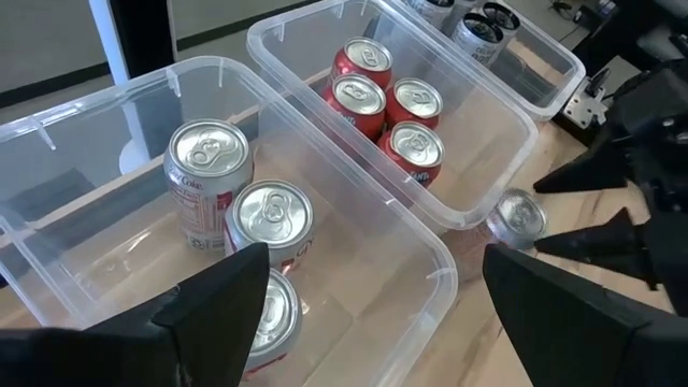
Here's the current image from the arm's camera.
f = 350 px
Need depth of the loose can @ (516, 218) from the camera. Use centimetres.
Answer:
31 cm
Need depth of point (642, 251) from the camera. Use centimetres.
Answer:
22 cm
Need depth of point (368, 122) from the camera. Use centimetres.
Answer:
33 cm
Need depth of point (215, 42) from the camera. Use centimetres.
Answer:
172 cm
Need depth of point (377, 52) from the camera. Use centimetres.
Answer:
38 cm
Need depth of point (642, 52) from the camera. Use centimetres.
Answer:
87 cm
